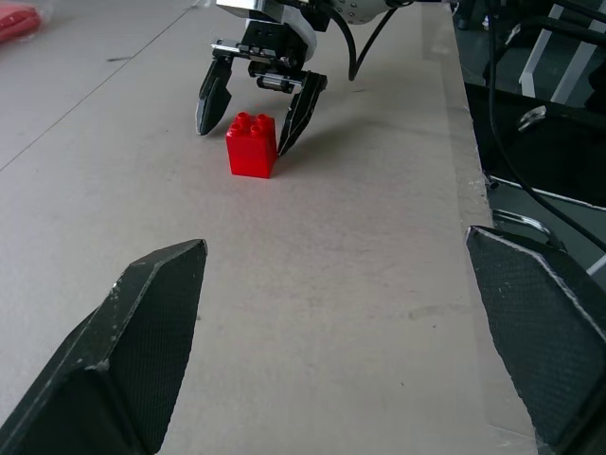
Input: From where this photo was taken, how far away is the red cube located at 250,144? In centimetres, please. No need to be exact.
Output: 28 centimetres
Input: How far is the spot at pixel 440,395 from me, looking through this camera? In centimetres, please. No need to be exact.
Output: 18 centimetres
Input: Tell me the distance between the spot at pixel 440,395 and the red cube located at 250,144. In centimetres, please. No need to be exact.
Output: 20 centimetres
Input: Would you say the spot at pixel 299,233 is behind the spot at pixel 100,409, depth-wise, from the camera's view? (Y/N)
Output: Y
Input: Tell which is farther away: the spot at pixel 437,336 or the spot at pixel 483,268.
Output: the spot at pixel 437,336
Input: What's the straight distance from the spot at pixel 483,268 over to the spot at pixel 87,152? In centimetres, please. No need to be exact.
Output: 33 centimetres
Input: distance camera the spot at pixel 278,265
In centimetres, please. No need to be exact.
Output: 24 centimetres
